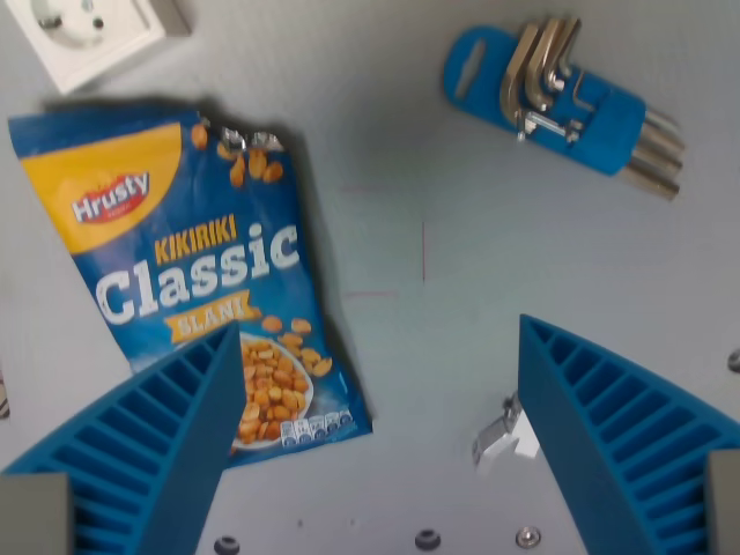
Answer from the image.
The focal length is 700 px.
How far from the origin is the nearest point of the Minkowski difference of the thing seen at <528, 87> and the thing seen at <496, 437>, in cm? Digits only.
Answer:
14.8
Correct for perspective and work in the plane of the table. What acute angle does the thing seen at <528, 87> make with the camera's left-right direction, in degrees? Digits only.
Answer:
22
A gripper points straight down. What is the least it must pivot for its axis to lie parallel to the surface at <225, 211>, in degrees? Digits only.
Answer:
81
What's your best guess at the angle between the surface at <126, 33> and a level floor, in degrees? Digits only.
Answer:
17
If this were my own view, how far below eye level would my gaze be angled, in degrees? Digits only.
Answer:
71
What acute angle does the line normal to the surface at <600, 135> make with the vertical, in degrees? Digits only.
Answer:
13
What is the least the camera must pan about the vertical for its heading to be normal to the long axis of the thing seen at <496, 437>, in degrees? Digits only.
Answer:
57
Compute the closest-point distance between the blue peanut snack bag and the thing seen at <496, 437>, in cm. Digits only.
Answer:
7.1
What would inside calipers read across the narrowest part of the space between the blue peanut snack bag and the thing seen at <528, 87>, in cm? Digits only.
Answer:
9.2
